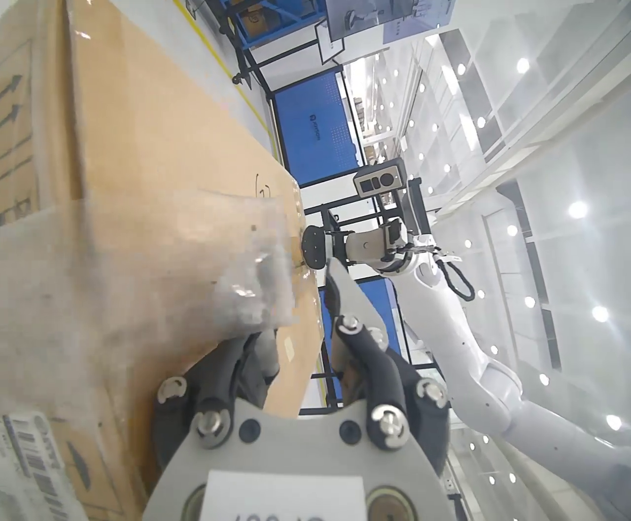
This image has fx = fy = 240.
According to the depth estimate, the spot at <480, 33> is 303.5 centimeters from the camera.
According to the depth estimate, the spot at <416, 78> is 415.6 centimeters from the camera.
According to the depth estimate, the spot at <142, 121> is 8.8 centimeters from the camera.
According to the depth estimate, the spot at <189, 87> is 12.3 centimeters from the camera.
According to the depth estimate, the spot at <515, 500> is 318.7 centimeters from the camera.
